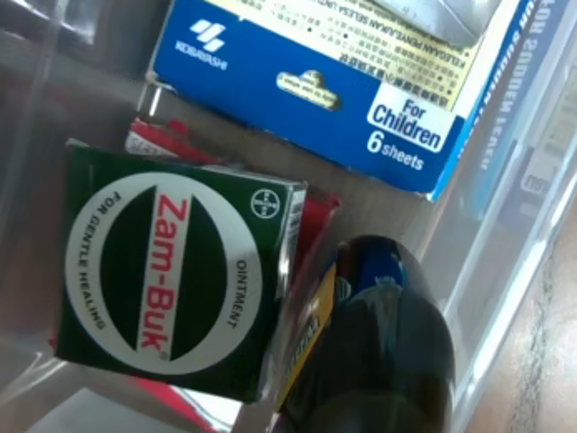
For this image, determine the depth of the green Zam-Buk box at x=178, y=230.
About 142 mm
Can I get the width of the green Zam-Buk box at x=178, y=230?
About 61 mm
